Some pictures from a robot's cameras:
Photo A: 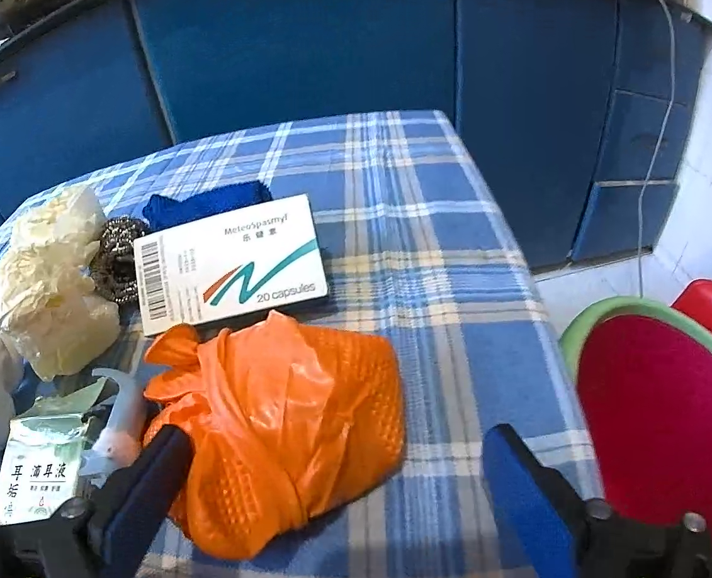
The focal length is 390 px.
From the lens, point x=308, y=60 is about fifty centimetres away.
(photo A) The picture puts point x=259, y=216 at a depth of seventeen centimetres.
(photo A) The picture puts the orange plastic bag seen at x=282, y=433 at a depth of ten centimetres.
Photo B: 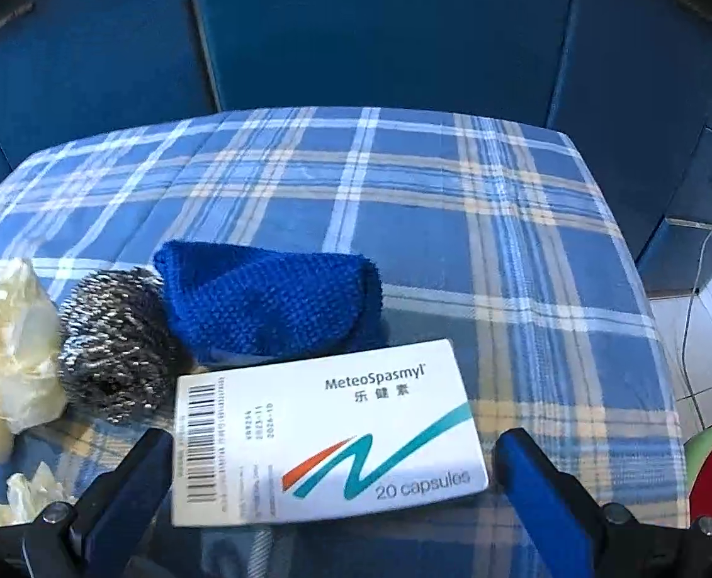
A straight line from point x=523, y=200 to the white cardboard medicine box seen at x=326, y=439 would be seventeen centimetres long.
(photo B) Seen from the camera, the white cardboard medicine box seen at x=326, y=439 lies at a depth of ten centimetres.
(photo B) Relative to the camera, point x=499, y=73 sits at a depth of forty-four centimetres.
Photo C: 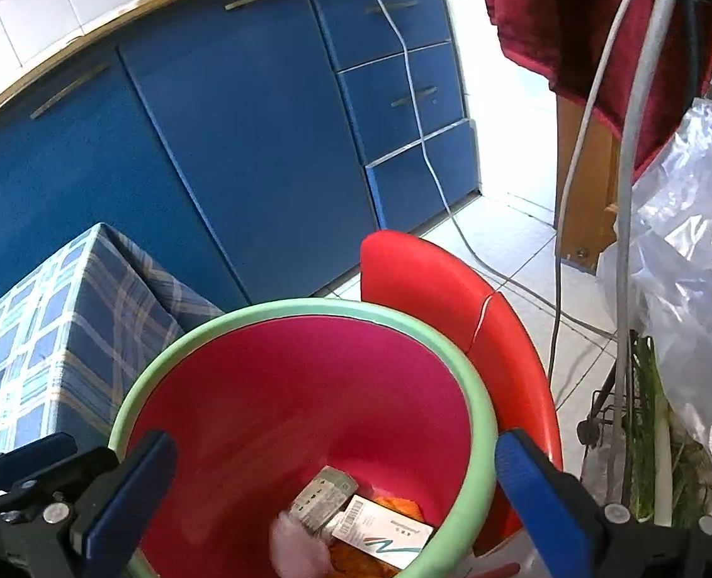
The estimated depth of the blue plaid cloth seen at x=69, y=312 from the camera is twenty-six centimetres.
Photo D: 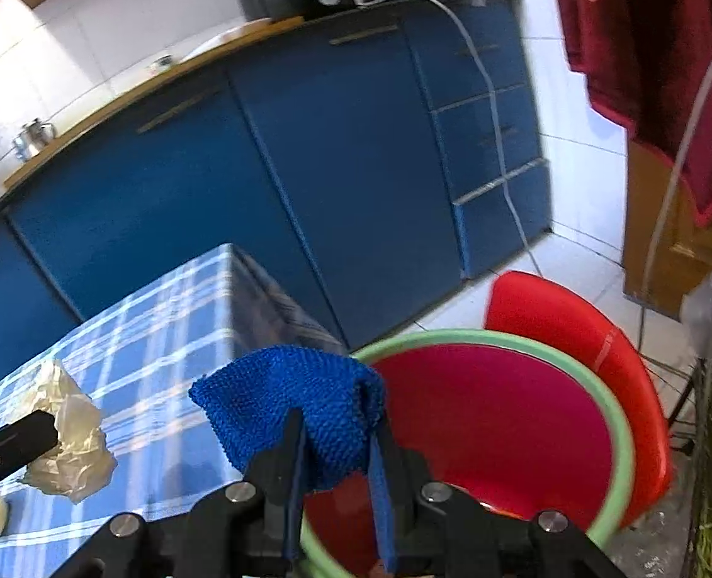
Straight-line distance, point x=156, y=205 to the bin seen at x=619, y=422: seventy-one centimetres.
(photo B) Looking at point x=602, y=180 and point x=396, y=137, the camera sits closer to point x=396, y=137.
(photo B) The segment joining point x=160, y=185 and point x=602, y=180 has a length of sixty-eight centimetres.
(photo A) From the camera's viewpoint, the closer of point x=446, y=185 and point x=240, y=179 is point x=446, y=185.
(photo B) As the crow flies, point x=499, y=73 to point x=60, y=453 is fifty-seven centimetres.
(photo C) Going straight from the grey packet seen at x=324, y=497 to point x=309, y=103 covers seventy-two centimetres.
